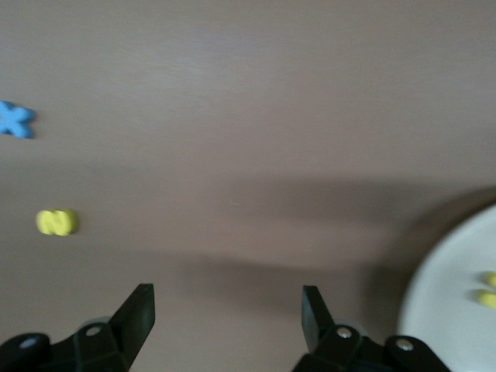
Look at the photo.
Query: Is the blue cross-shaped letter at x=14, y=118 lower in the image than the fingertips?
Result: No.
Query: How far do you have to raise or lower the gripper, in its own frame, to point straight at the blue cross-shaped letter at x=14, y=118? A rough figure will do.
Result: Up 0.10 meters.
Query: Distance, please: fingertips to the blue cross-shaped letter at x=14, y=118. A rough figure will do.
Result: 0.20 meters.
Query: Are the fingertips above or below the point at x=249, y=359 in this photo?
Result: Above.
